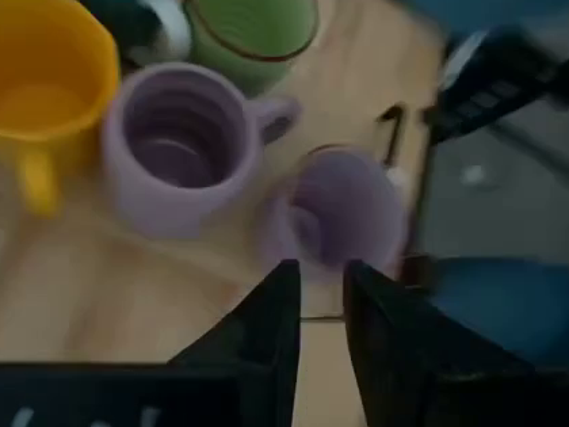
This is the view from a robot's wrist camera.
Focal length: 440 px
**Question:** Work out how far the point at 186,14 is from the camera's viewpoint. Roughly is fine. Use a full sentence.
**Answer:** Along the camera's viewing axis, the point at 186,14 is 27 cm out.

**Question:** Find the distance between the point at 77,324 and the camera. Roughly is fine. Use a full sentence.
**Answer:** The point at 77,324 sits 42 cm from the camera.

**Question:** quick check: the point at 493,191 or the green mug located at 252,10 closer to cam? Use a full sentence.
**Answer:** In the comparison between the point at 493,191 and the green mug located at 252,10, the closer to the camera is the green mug located at 252,10.

